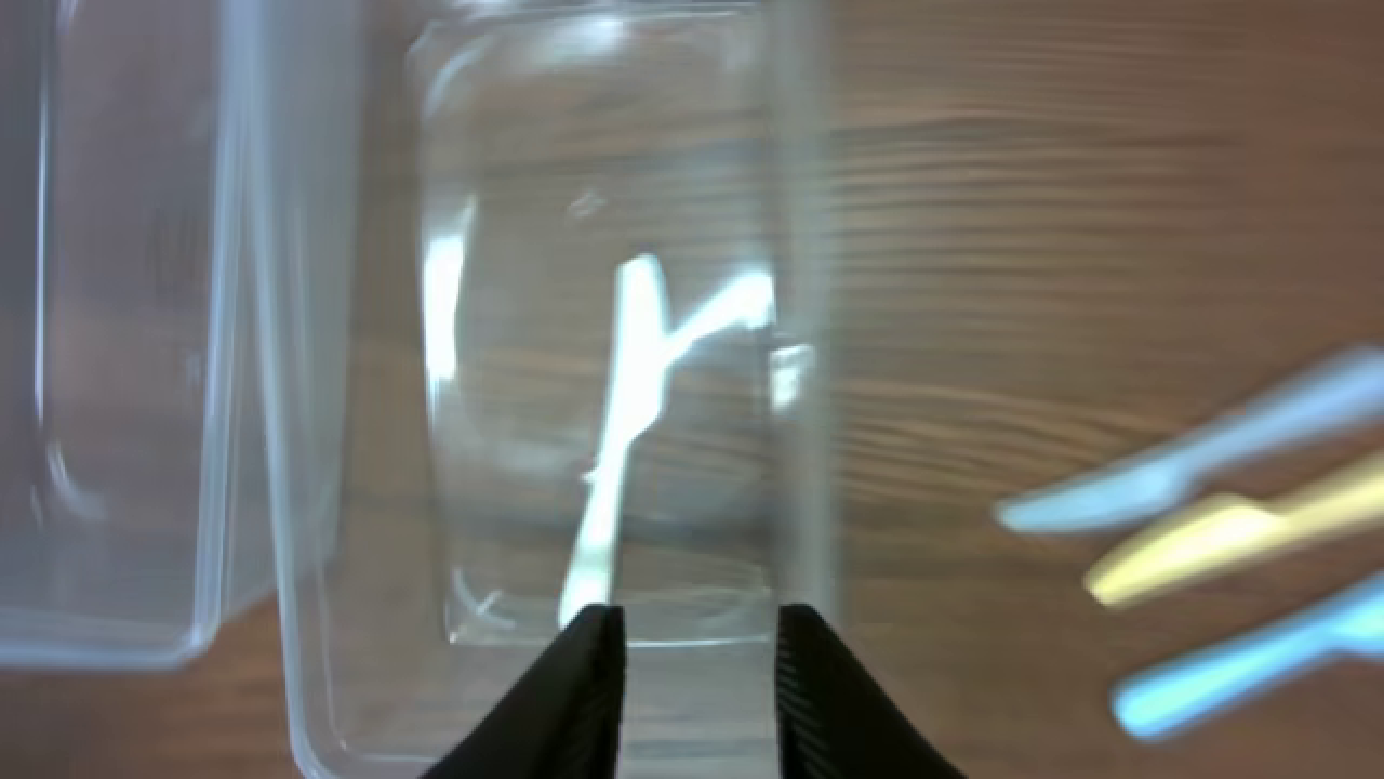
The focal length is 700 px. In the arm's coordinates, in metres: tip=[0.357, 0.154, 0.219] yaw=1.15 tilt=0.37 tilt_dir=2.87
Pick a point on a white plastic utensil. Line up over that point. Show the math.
White plastic utensil: pixel (1328, 401)
Spot straight below the gripper: (716, 434)
Gap right in the image ≈ 0.264 m
Gap up in the image ≈ 0.019 m
Image right, in the arm's axes = (cos(yaw), sin(yaw)) = (cos(1.15), sin(1.15)) = (0.408, 0.913)
Image up, in the arm's axes = (-sin(yaw), cos(yaw)) = (-0.913, 0.408)
Move = gap right · image right + gap up · image up = 0.264 · (0.408, 0.913) + 0.019 · (-0.913, 0.408) = (0.090, 0.249) m
Goal = tip + move = (0.357, 0.154) + (0.090, 0.249) = (0.447, 0.403) m
Distance to move = √(0.090² + 0.249²) = 0.265 m
Lined up already (within 0.02 m)? 0.265 ≥ 0.02, so no
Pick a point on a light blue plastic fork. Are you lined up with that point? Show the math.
Light blue plastic fork: pixel (1164, 700)
Spot straight below the gripper: (716, 434)
Gap right in the image ≈ 0.202 m
Gap up in the image ≈ -0.117 m
Image right, in the arm's axes = (cos(yaw), sin(yaw)) = (cos(1.15), sin(1.15)) = (0.408, 0.913)
Image up, in the arm's axes = (-sin(yaw), cos(yaw)) = (-0.913, 0.408)
Move = gap right · image right + gap up · image up = 0.202 · (0.408, 0.913) + (-0.117) · (-0.913, 0.408) = (0.189, 0.137) m
Goal = tip + move = (0.357, 0.154) + (0.189, 0.137) = (0.546, 0.291) m
Distance to move = √(0.189² + 0.137²) = 0.233 m
Lined up (within 0.02 m)? 0.233 ≥ 0.02, so no
